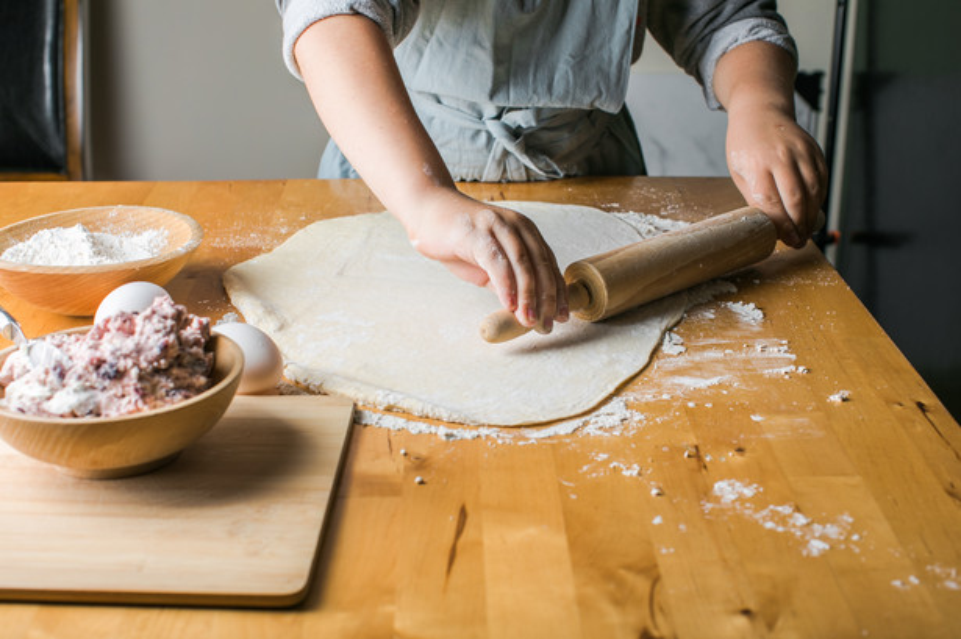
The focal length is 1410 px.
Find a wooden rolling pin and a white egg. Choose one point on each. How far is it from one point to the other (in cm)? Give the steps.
Wooden rolling pin: at (653, 269), depth ≈ 117.6 cm
White egg: at (128, 299), depth ≈ 106.6 cm
Gap across the image ≈ 41.1 cm
Depth gap = 117.6 - 106.6 = 11.0 cm
Straight-line distance = sqrt(gap across the image^2 + depth gap^2) = sqrt(41.1^2 + 11.0^2) = 42.5 cm
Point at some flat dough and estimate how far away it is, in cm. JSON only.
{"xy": [436, 321], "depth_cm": 117.0}
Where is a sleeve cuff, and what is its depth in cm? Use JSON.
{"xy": [736, 39], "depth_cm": 146.6}
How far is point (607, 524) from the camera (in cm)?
91.5
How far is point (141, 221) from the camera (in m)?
1.22
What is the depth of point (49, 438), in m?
0.87
